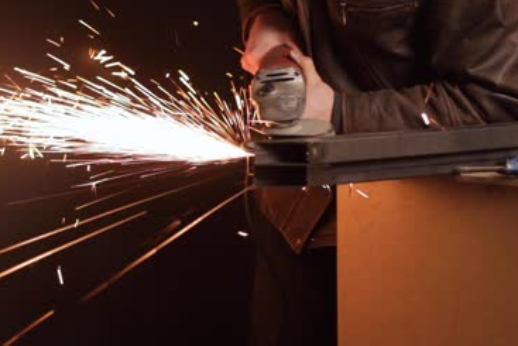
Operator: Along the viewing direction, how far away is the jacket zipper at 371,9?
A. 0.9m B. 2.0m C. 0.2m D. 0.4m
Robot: B
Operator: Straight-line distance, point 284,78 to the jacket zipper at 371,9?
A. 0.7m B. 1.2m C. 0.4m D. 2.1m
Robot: C
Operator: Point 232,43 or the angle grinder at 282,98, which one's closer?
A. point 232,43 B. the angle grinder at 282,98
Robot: B
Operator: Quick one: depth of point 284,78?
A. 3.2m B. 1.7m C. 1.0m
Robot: B
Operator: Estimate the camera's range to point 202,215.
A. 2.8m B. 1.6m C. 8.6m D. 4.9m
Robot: A
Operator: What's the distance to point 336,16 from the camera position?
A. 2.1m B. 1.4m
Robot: A
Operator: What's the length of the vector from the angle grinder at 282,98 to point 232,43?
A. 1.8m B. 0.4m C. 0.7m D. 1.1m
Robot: D
